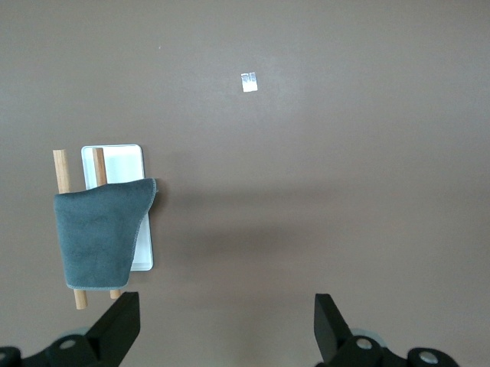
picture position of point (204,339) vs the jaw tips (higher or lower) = lower
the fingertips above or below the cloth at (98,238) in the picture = below
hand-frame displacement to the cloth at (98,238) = 8.3 inches left, 1.5 inches down and 10.6 inches forward
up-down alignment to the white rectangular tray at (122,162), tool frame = 2.9 inches up
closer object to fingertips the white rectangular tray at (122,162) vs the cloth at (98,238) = the cloth
